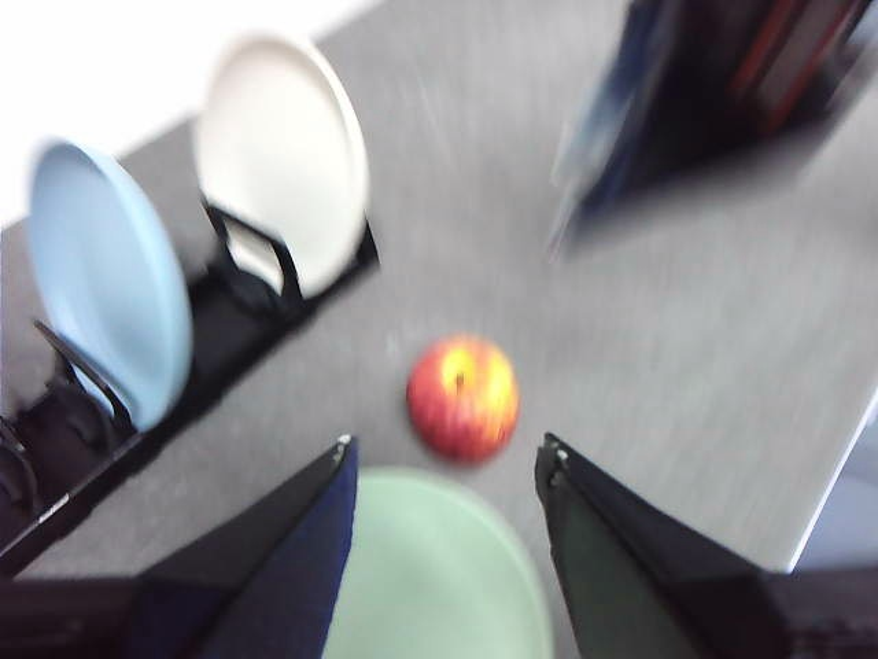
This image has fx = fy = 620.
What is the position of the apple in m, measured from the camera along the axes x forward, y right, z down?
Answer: [0.386, 0.008, 0.038]
